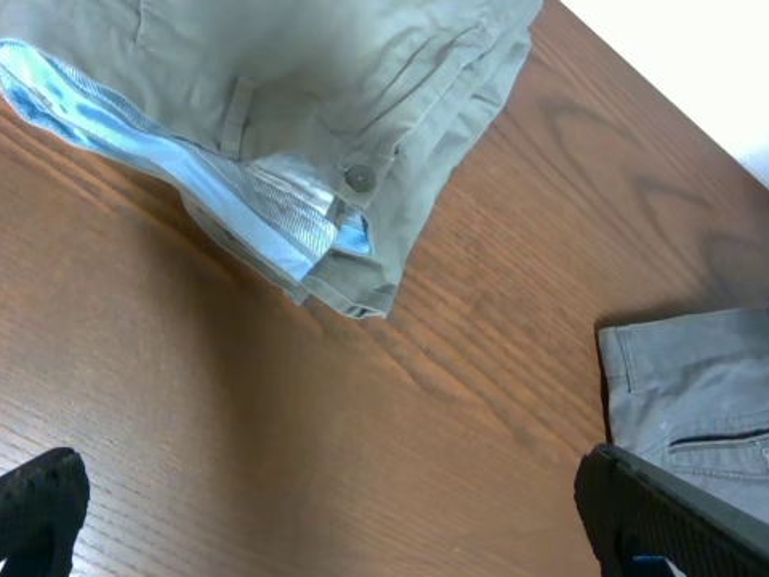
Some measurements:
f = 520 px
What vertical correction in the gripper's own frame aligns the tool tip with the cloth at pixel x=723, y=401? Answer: 0.183 m down
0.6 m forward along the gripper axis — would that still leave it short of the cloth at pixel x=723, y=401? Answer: Nope
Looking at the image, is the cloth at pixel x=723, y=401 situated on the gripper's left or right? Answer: Right
